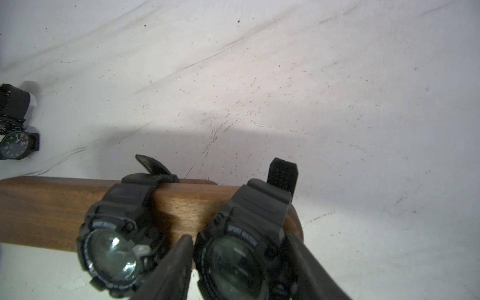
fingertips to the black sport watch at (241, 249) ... 1.6 cm
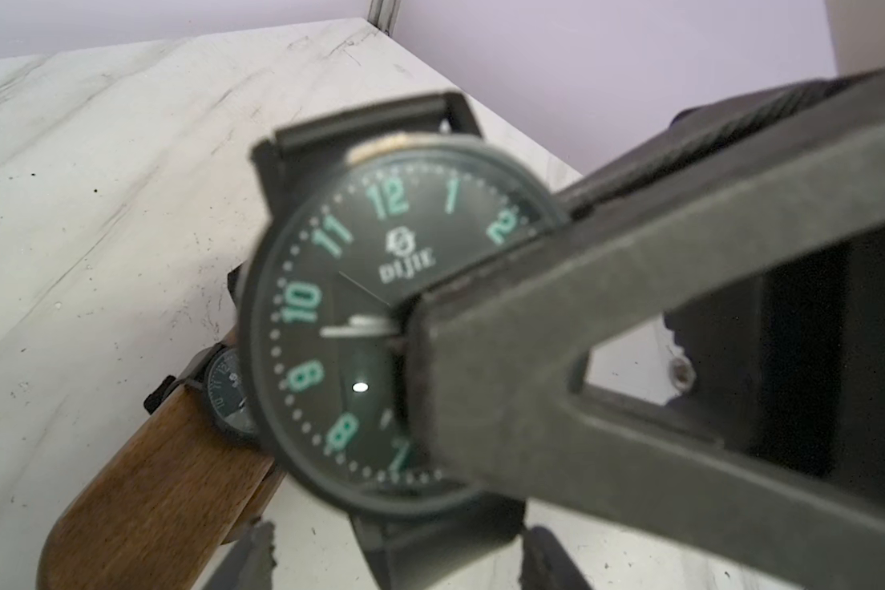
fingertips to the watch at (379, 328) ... 5.8 cm
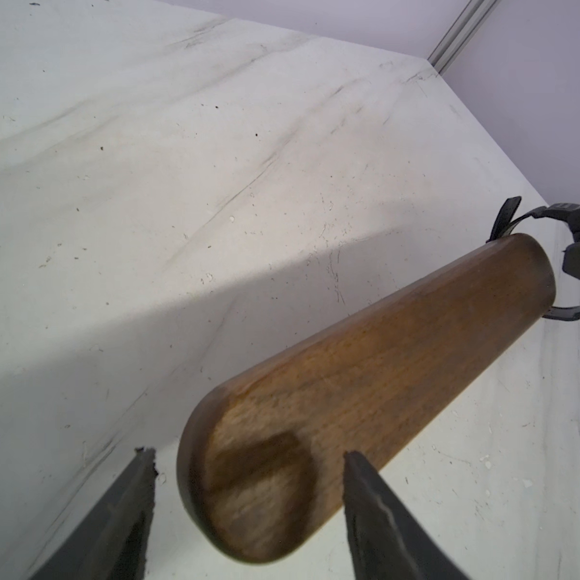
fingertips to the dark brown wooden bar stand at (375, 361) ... 6.0 cm
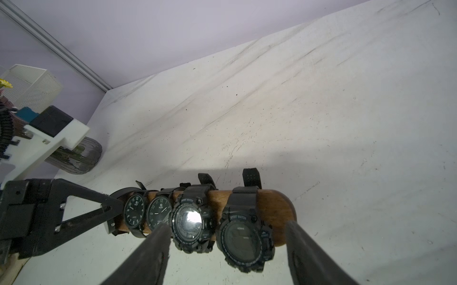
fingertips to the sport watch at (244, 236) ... 4.4 cm
